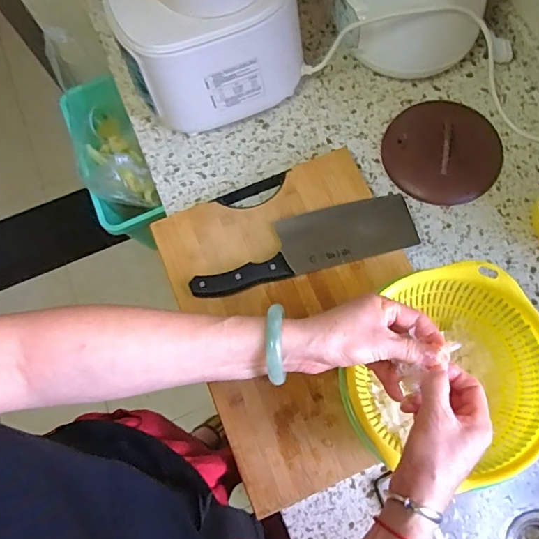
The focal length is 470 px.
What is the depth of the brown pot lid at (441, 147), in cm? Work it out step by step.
Opposite edges: (380, 151), (503, 151)
Real size: about 17.4 cm
Apparent size = 503 - 380 = 123 px
Depth = focal length * real size / apparent size = 470 * 17.4 / 123 = 66.5 cm
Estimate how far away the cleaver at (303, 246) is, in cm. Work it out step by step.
Opposite edges: (188, 284), (414, 224)
Real size: about 30.3 cm
Apparent size = sqrt((414 - 188)^2 + (284 - 224)^2) = 234 px
Depth = focal length * real size / apparent size = 470 * 30.3 / 234 = 60.9 cm
